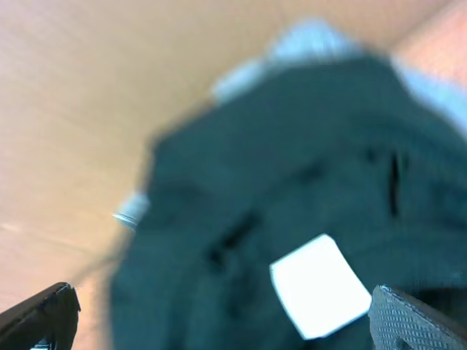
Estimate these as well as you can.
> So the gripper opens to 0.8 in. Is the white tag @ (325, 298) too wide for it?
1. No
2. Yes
2
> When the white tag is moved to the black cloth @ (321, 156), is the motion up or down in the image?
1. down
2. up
2
